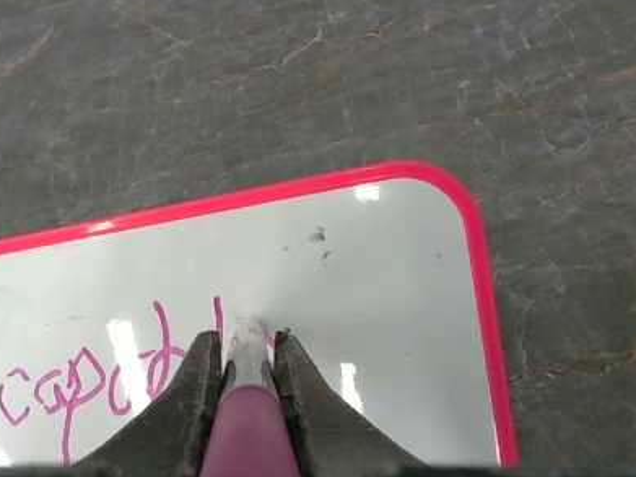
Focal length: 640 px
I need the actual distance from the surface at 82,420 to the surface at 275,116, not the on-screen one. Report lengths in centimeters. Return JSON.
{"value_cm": 29.1}

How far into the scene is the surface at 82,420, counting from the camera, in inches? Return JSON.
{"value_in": 9.3}

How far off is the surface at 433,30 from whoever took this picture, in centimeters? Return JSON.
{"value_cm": 46.6}

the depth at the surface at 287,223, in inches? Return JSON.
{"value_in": 8.5}

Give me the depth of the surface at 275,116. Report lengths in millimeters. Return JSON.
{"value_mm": 472}

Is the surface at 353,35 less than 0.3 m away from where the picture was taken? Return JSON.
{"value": false}

